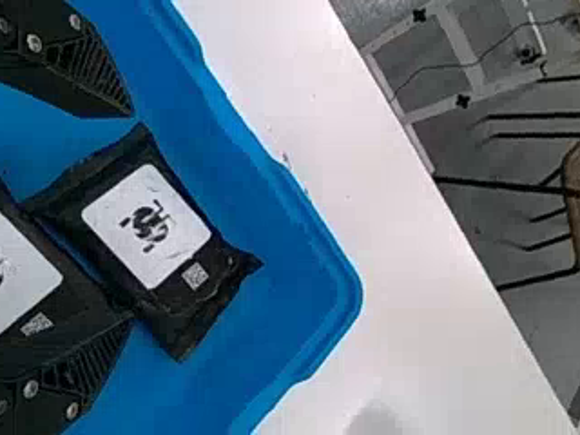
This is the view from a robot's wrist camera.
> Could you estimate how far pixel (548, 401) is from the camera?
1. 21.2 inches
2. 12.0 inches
1
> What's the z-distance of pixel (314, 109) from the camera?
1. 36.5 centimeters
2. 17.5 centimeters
1
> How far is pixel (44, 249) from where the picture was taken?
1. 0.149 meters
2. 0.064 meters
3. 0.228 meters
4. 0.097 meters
3
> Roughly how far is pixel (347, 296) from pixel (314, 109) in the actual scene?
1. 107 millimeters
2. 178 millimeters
2
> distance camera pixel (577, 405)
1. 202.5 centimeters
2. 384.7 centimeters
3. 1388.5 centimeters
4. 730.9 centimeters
1
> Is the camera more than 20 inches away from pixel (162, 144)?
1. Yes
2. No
2
